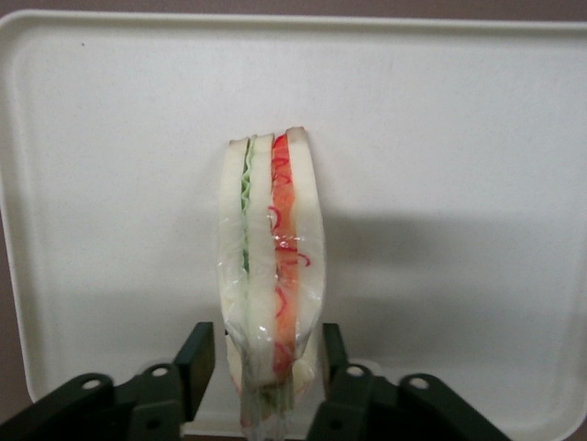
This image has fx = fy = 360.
Q: wrist view, how much up or down to line the jaws with the sandwich? In centimetres, please.
A: Up by 3.2 cm.
Q: How far left or right of the fingertips is the sandwich? In centimetres, please.
A: Right by 0.2 cm.
